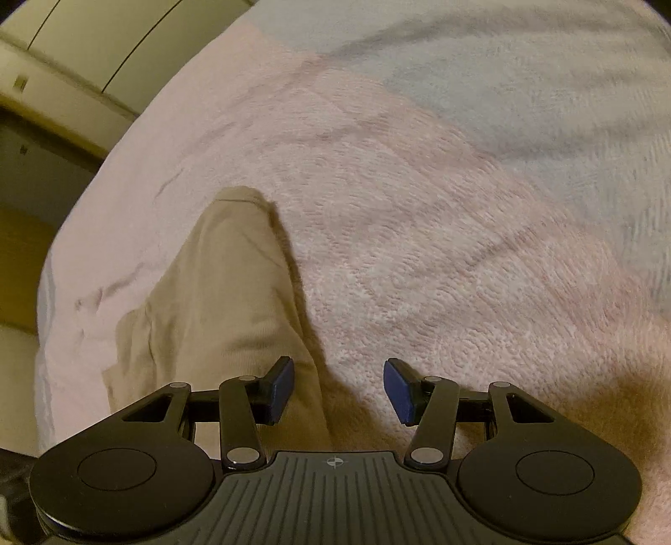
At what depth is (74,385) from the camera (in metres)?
0.379

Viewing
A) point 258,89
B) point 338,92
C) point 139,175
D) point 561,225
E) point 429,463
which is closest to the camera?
point 429,463

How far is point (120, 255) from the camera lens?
33.7cm

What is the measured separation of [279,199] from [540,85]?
18.5cm

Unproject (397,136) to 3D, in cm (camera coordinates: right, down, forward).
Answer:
(4.2, -9.2, 16.2)

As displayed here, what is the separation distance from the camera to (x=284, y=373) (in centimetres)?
11.0

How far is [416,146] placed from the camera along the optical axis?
154mm

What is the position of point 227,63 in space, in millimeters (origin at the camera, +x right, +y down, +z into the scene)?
(-140, -334, 345)

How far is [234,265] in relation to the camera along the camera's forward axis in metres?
0.164

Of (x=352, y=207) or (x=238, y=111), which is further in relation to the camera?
(x=238, y=111)

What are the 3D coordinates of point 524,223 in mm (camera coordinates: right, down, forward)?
(87, -32, 114)

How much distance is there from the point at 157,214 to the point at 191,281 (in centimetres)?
17.1

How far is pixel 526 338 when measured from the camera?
0.102 metres

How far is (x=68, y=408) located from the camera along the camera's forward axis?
1.282 feet

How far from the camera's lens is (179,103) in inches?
15.34

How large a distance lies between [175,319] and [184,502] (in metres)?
0.176

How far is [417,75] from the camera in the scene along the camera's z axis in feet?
0.543

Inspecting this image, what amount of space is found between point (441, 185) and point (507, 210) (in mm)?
36

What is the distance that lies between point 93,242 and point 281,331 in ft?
1.594

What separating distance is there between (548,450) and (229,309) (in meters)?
0.145

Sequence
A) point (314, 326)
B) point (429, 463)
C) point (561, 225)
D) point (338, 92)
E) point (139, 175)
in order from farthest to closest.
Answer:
point (139, 175), point (338, 92), point (314, 326), point (561, 225), point (429, 463)

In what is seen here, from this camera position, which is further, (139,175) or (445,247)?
(139,175)
